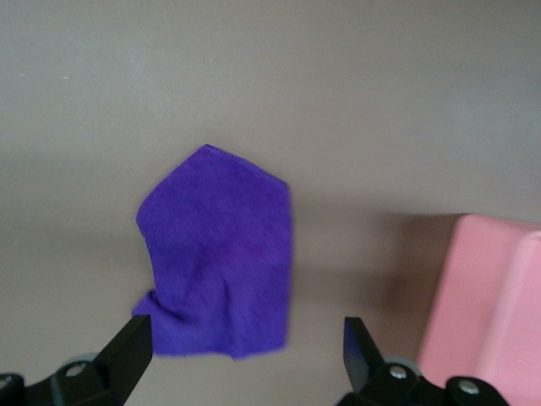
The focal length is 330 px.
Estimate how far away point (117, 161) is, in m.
0.33
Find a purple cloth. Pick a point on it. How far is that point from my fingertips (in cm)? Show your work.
Where the fingertips would meet: at (251, 323), depth ≈ 16.4 cm
Purple cloth: at (215, 220), depth ≈ 33.1 cm
Forward = object depth - fingertip depth = 33.1 - 16.4 = 16.7 cm
Right of the fingertips ≈ -4.7 cm
Down from the fingertips ≈ -4.4 cm
Straight-line distance = sqrt(forward^2 + right^2 + down^2) = sqrt(16.7^2 + (-4.7)^2 + (-4.4)^2) = 17.9 cm
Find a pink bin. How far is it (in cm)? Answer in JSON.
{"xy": [483, 330], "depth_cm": 26.8}
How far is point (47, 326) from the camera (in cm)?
36.4
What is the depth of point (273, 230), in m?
0.34
